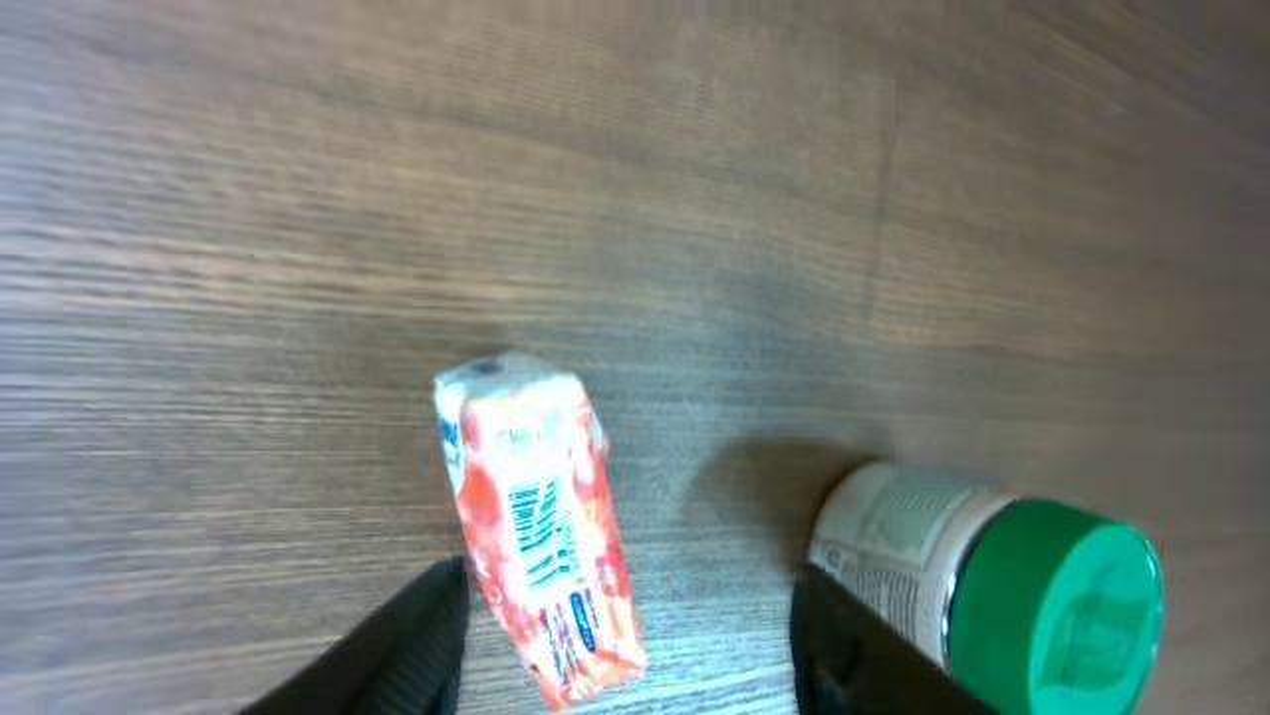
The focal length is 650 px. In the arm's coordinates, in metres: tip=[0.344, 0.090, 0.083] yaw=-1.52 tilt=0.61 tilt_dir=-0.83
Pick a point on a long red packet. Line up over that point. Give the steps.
Long red packet: at (522, 435)
Spot straight below the gripper: (542, 524)
Gap right in the picture ≈ -0.004 m
Gap up in the picture ≈ 0.017 m
Picture right, in the arm's axes = (cos(yaw), sin(yaw)) = (cos(-1.52), sin(-1.52)) = (0.051, -0.999)
Picture up, in the arm's axes = (-sin(yaw), cos(yaw)) = (0.999, 0.051)
Move = gap right × picture right + gap up × picture up = -0.004 × (0.051, -0.999) + 0.017 × (0.999, 0.051) = (0.017, 0.005) m
Target = tip + move = (0.344, 0.090) + (0.017, 0.005) = (0.361, 0.095) m
Distance to move = √(0.017² + 0.005²) = 0.018 m
Lined up before moving (within 0.02 m)? 0.018 < 0.02, so yes
